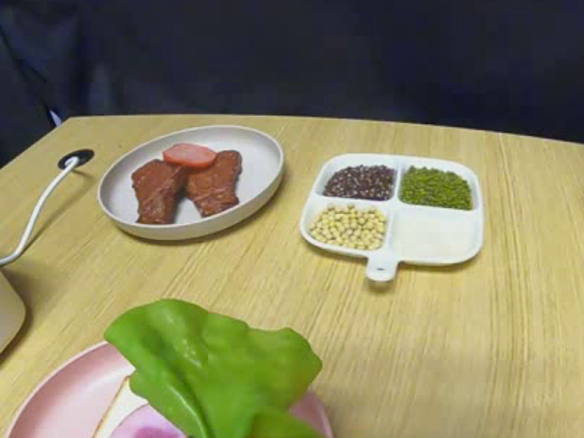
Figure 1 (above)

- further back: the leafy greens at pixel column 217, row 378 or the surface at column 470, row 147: the surface at column 470, row 147
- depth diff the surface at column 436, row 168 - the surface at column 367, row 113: -25 centimeters
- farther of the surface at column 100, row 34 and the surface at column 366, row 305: the surface at column 100, row 34
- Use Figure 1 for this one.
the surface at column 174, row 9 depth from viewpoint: 75 centimeters
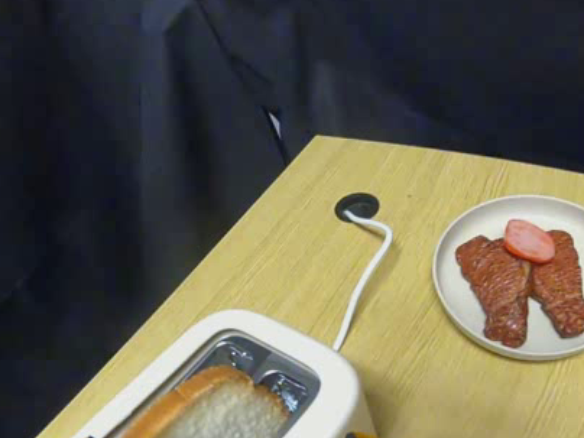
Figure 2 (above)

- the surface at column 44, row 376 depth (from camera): 79 centimeters
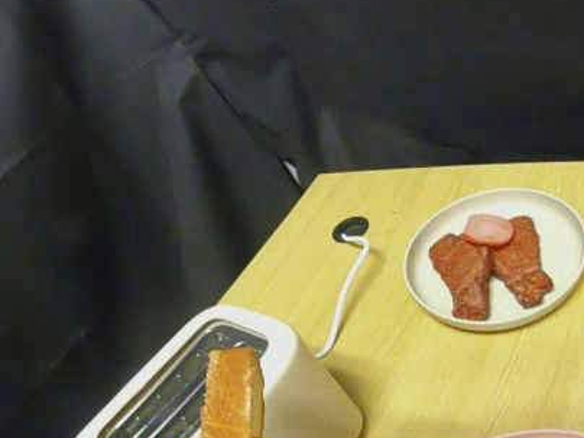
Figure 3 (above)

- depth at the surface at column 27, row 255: 81 centimeters
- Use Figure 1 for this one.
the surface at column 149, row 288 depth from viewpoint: 39 centimeters
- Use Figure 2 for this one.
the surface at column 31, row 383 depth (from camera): 77 centimeters
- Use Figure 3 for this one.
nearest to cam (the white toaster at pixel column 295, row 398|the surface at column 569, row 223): the white toaster at pixel column 295, row 398
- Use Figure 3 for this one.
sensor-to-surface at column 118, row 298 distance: 95 centimeters
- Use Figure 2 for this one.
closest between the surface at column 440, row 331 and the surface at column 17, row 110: the surface at column 440, row 331
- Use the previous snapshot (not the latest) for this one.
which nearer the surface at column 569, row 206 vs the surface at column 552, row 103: the surface at column 569, row 206
